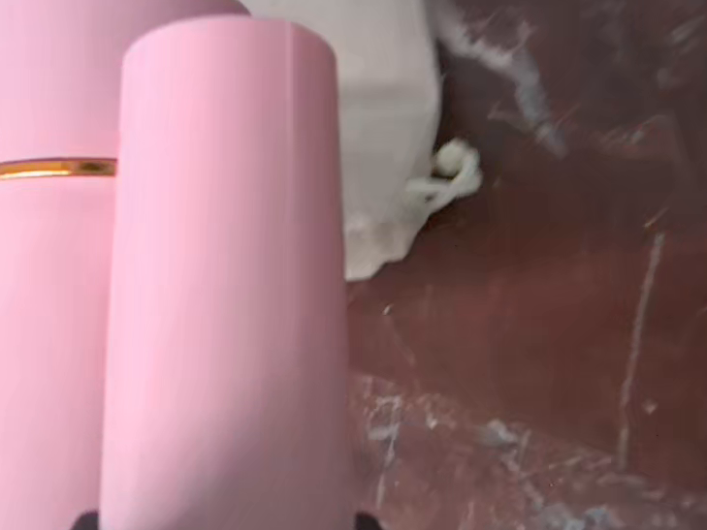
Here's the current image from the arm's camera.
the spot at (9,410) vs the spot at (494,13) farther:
The spot at (494,13).
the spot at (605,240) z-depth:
21.2 centimeters.
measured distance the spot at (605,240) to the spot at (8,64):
17.3 centimeters.
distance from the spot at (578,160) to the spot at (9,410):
17.8 centimeters.
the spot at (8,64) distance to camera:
9.8 centimeters.
